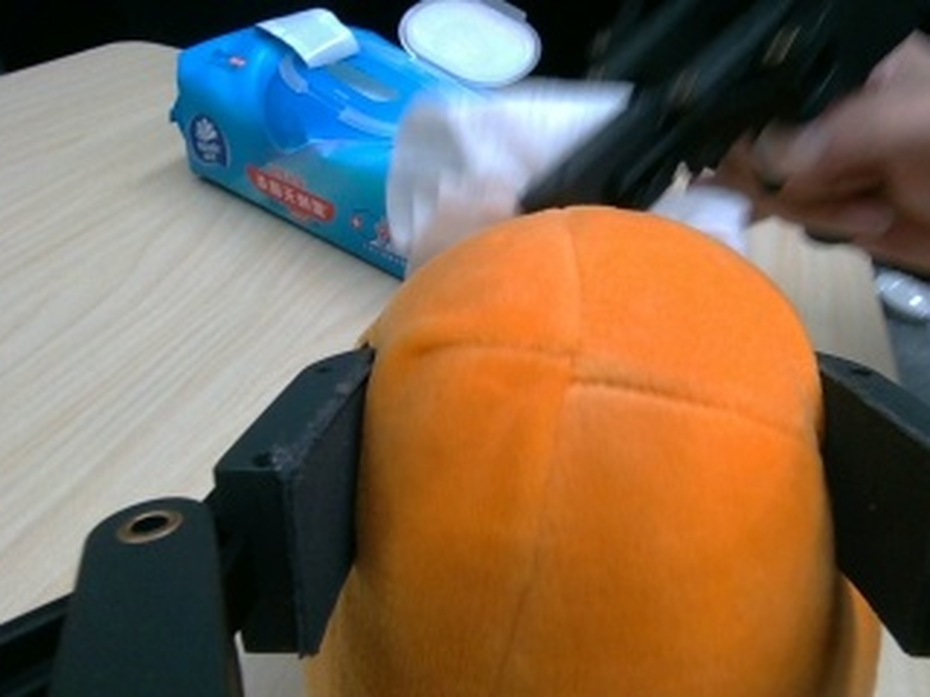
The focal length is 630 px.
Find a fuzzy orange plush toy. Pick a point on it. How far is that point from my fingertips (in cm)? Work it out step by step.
Where the fingertips would meet: pixel (579, 390), depth ≈ 11.4 cm
Fuzzy orange plush toy: pixel (597, 538), depth ≈ 7.2 cm
Forward = object depth - fingertip depth = 7.2 - 11.4 = -4.2 cm
Right of the fingertips ≈ -0.1 cm
Down from the fingertips ≈ 1.4 cm
Straight-line distance = √(forward² + right² + down²) = √((-4.2)² + (-0.1)² + 1.4²) = 4.4 cm
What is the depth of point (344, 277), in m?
0.308
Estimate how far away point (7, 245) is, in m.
0.298
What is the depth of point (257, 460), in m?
0.068
